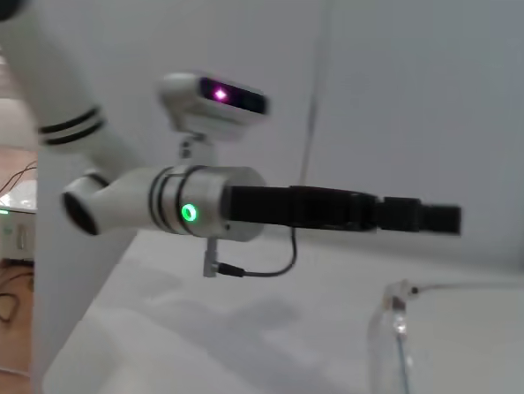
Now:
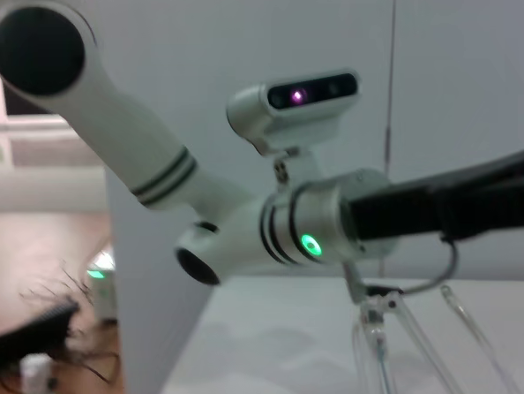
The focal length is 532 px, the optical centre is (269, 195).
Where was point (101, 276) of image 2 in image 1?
[8, 215]
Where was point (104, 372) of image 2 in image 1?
[2, 311]
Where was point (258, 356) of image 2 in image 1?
[175, 293]
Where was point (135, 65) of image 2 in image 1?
[87, 6]
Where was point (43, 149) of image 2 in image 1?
out of view
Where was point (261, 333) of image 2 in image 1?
[179, 275]
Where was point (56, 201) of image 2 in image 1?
out of view
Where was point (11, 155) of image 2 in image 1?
out of view
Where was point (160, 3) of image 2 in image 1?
out of view
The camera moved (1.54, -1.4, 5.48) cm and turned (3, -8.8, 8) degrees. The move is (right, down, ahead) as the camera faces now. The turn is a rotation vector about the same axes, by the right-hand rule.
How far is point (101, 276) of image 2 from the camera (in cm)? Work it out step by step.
Match in image 1: (8, 215)
Lens distortion: small
Corrected for the turn = (8, 215) rotated by (-3, 8.8, -8) degrees = (109, 270)
Disparity in x = 109 - 101 = 8 px, too small to triangulate
Depth by eye ~ 187.7 cm
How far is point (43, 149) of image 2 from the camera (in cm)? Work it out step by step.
Match in image 1: out of view, so can't triangulate
Depth by eye ~ 432.5 cm
